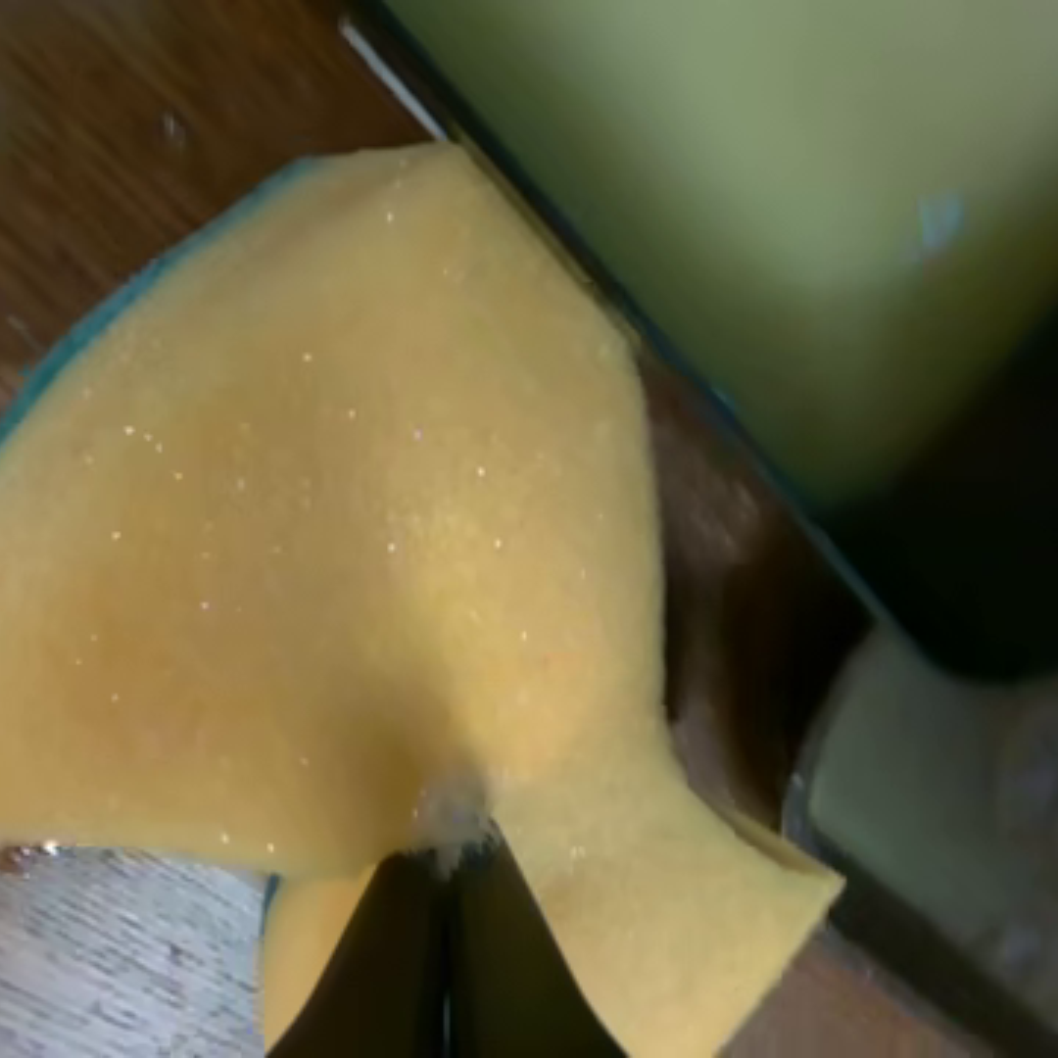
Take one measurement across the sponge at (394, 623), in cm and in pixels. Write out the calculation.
Physical size: about 8.8 cm
Opposite edges: (328, 876), (506, 199)
Size in pixels = sqrt((506 - 328)^2 + (876 - 199)^2) = 700 px
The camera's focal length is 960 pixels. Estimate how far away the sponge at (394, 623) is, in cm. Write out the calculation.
Depth = focal length * physical size / size in pixels = 960 * 8.8 / 700 = 12.1 cm
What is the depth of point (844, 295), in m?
0.13
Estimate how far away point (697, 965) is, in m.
0.14
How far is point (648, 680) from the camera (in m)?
0.13
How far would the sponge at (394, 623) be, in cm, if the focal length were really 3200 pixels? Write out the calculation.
Depth = focal length * physical size / size in pixels = 3200 * 8.8 / 700 = 40.2 cm
